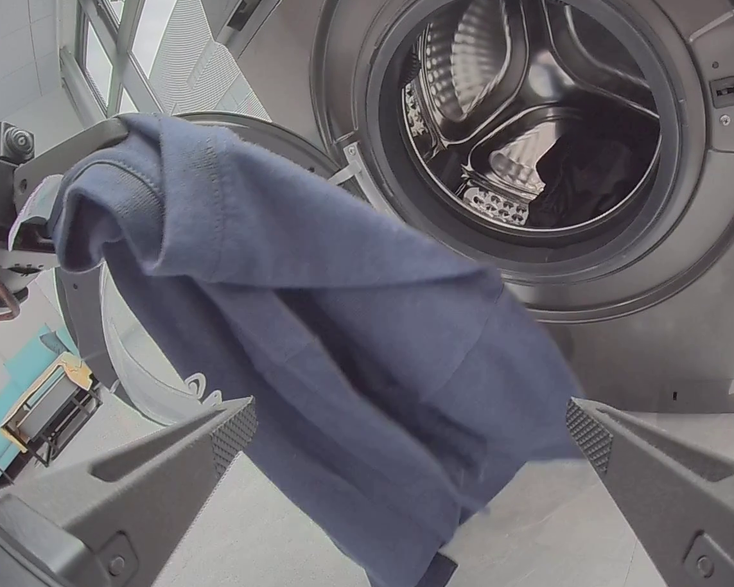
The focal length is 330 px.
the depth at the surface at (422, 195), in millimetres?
Approximately 409 mm.
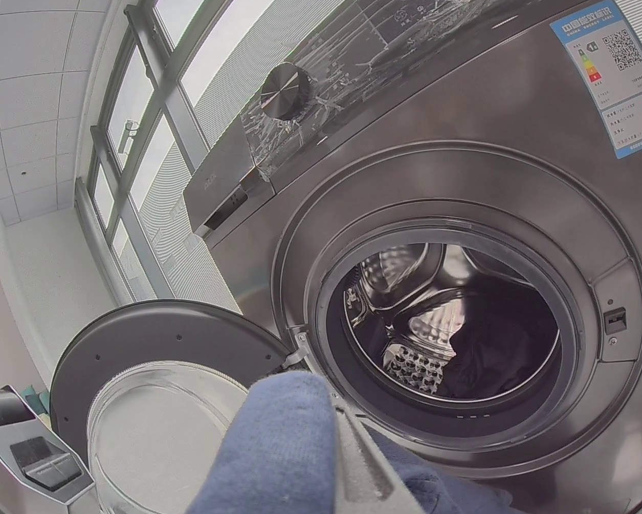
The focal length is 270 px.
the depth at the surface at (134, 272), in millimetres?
Approximately 2795 mm.
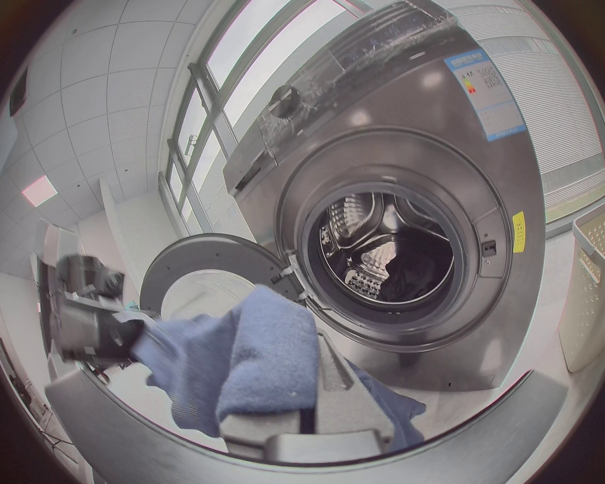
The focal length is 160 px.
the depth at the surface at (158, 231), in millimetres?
Approximately 2828 mm.
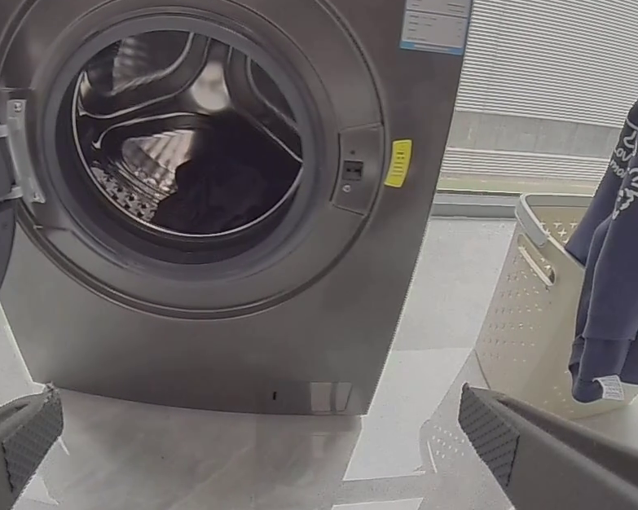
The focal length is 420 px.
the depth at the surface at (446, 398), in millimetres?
Approximately 791 mm.
